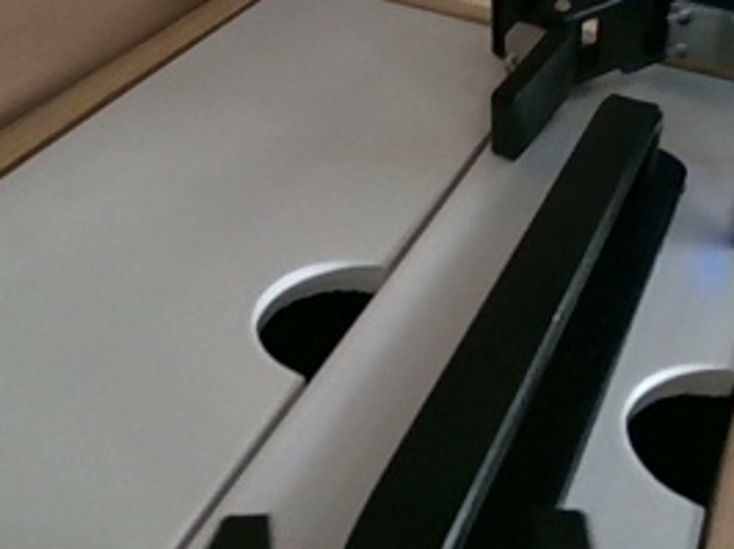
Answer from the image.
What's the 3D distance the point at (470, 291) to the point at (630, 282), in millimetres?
37 millimetres.
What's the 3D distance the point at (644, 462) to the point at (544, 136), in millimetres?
117 millimetres.
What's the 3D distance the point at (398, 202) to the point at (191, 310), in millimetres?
63 millimetres.
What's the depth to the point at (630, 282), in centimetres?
24.4 centimetres.
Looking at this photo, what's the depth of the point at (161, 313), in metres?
0.241 metres.
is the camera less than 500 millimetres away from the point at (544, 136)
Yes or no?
Yes.
